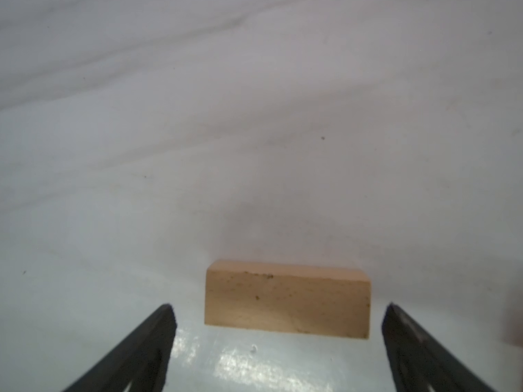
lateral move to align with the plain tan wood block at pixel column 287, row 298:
0.2 inches right
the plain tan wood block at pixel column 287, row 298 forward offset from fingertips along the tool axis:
0.3 inches
